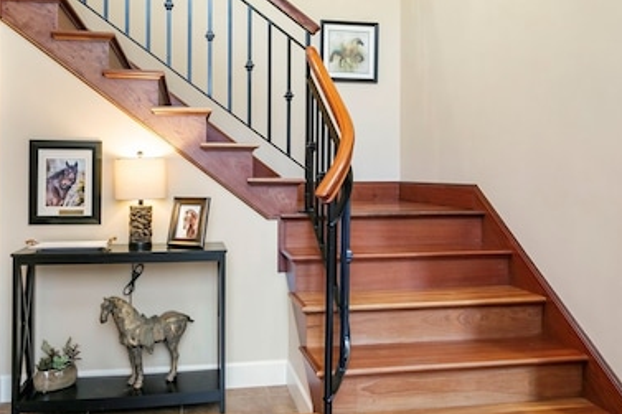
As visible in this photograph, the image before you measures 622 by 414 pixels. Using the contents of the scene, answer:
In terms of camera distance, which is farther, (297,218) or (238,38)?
(238,38)

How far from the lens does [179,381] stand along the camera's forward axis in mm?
2742

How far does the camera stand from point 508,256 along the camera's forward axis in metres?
2.93

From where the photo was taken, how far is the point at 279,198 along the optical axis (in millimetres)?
2912

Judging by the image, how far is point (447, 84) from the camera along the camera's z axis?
11.6 feet

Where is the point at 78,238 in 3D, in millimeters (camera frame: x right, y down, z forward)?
(-1240, 165, 2707)

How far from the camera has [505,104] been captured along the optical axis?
2.94m

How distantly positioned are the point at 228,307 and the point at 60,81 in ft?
4.95

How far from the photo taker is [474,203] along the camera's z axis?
3.24 meters

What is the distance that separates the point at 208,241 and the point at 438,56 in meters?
2.04

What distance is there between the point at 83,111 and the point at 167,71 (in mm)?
1175

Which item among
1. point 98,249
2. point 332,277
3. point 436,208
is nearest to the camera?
point 332,277

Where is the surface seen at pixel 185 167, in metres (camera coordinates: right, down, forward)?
(-0.69, -0.22, 2.81)

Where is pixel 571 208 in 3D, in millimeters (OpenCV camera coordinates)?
(1156, 1, 2487)

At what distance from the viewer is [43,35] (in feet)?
8.54

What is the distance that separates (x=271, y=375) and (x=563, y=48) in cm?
220

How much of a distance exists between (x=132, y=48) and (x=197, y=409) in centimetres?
248

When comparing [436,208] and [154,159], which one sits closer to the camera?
[154,159]

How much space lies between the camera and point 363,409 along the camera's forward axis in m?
2.26

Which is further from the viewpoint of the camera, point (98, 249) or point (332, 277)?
point (98, 249)

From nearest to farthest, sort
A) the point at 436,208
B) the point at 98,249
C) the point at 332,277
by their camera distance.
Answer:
1. the point at 332,277
2. the point at 98,249
3. the point at 436,208

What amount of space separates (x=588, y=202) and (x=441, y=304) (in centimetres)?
77

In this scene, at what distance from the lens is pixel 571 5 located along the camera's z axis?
7.97ft
